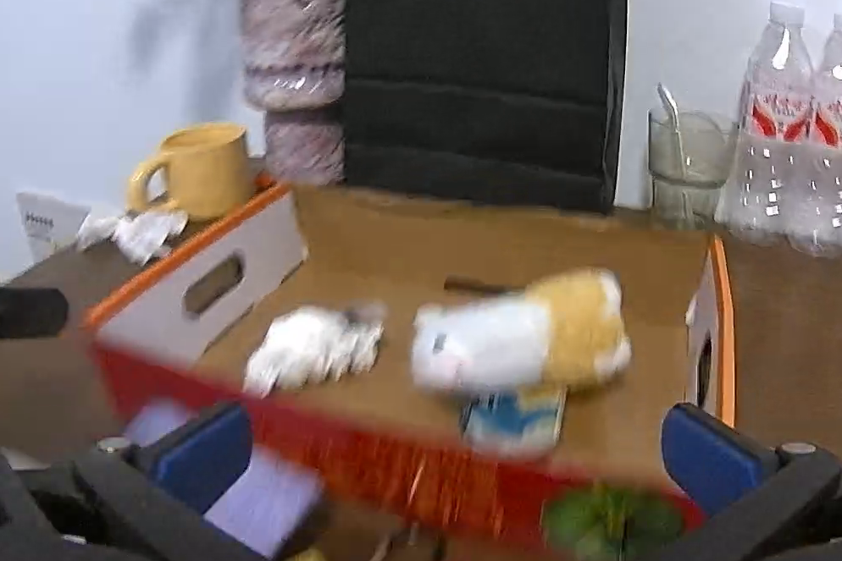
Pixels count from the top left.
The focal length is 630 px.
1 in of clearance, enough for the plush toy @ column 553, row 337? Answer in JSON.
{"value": false}
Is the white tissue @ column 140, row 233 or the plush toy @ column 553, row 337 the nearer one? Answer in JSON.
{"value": "plush toy"}
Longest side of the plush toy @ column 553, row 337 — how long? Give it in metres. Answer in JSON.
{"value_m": 0.118}
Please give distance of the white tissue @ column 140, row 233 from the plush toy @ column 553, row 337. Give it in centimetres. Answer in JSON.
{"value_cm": 41.4}
